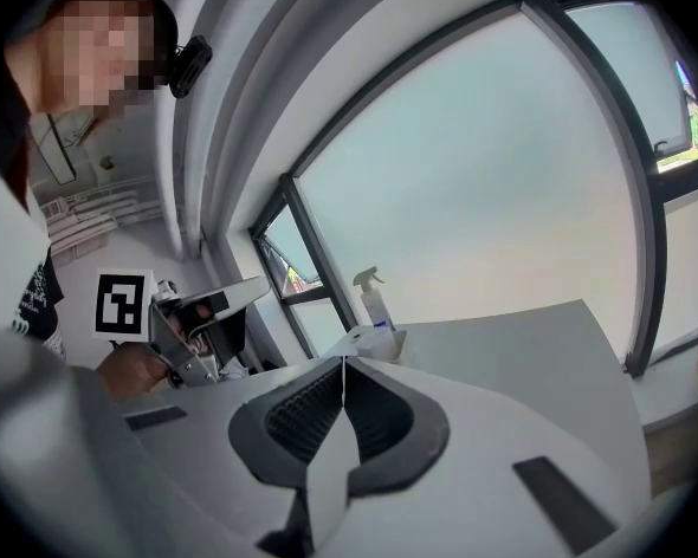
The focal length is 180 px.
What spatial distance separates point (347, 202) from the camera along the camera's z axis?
3.231ft

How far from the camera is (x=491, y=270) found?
25.39 inches

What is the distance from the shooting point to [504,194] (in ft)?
1.672

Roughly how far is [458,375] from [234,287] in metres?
0.415

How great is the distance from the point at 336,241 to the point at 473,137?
91.8cm

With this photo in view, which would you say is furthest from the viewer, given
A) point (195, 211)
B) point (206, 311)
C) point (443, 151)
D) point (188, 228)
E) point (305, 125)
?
point (188, 228)

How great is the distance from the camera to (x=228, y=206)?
4.112 ft

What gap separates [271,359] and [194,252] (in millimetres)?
1765

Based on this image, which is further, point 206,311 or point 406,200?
point 406,200

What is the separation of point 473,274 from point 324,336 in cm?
139.8

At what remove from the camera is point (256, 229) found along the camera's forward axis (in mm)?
1649

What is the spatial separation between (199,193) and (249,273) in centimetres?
88.0

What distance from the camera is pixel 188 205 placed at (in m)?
1.045

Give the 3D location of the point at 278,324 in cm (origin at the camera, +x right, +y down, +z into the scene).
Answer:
(-73.1, 47.8, 176.6)

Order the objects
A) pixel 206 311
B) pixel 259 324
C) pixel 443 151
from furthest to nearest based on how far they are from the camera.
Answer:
1. pixel 259 324
2. pixel 443 151
3. pixel 206 311

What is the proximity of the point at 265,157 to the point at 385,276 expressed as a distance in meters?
0.952

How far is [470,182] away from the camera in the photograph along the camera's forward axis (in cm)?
57.4

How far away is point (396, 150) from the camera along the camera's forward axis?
695 mm

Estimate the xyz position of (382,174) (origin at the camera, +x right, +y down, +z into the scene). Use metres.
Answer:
(0.166, -0.509, 0.787)

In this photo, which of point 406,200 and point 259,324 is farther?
point 259,324

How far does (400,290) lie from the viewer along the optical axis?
3.241 ft

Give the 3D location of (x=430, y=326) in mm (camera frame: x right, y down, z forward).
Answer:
(260, 155, 541)

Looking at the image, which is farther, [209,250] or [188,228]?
[209,250]
